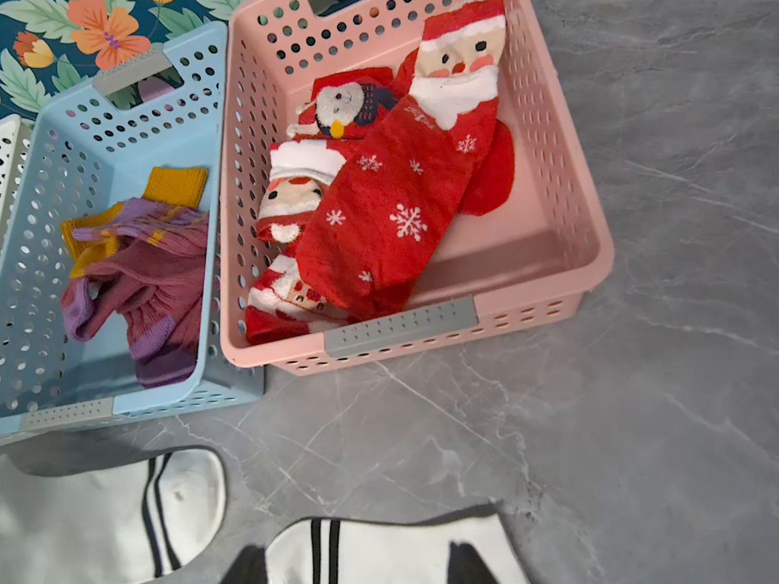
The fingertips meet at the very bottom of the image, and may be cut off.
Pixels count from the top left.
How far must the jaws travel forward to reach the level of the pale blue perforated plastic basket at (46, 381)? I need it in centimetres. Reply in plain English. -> Looking down the gripper's axis, the fingertips are behind the pale blue perforated plastic basket at (46, 381) by 24.8 centimetres.
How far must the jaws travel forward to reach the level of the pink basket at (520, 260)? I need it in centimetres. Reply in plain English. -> Looking down the gripper's axis, the fingertips are behind the pink basket at (520, 260) by 22.2 centimetres.
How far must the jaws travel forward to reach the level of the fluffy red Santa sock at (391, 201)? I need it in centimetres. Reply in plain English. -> Looking down the gripper's axis, the fingertips are behind the fluffy red Santa sock at (391, 201) by 23.0 centimetres.
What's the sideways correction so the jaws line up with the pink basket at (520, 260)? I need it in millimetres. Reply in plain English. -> Seen from the wrist camera, the pink basket at (520, 260) is offset from the fingertips by 116 millimetres to the right.
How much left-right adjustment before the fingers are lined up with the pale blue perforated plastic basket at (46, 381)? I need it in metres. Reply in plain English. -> Centering the tool tip on the pale blue perforated plastic basket at (46, 381) calls for a sideways translation of 0.254 metres to the left.
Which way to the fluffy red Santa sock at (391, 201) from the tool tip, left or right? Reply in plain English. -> In this image, the fluffy red Santa sock at (391, 201) sits on the gripper's right.
